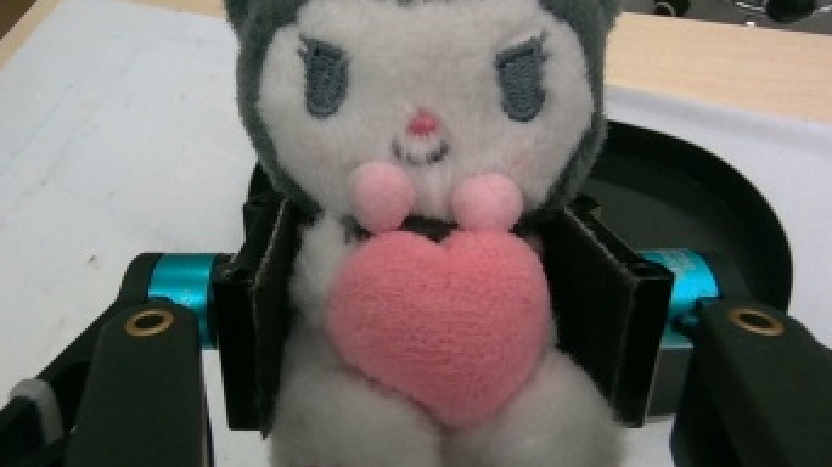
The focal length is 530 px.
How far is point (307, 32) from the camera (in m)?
0.08
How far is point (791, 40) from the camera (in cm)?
33.8
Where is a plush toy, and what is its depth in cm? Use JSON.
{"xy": [422, 20], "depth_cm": 7.2}
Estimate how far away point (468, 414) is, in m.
0.07
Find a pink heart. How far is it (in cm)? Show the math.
Location: (436, 322)
Opposite edges: (354, 253), (535, 363)
Size in the image = √((535 - 354)² + (363 - 253)²) = 212 px
True size ≈ 2.9 cm
Depth = focal length × true size / size in the image = 530 × 2.9 / 212 = 7.2 cm
